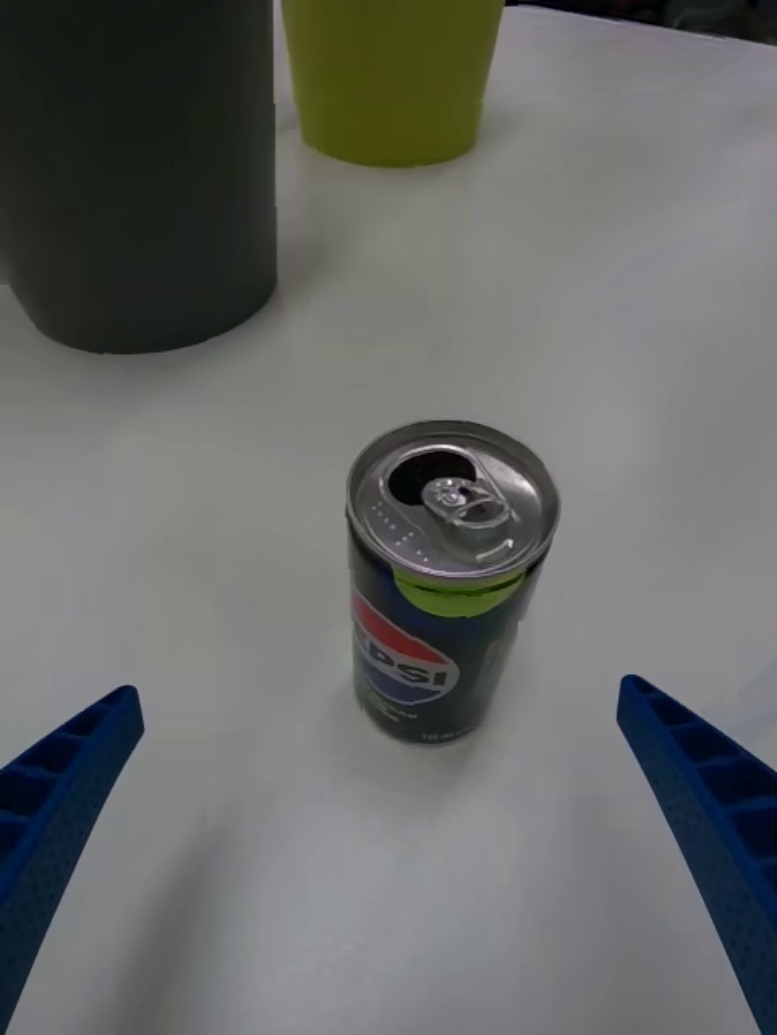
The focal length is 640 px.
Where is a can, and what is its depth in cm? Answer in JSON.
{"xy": [449, 582], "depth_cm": 14.6}
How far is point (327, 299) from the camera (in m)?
0.398
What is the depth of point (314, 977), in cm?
18.2
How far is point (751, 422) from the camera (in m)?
0.336
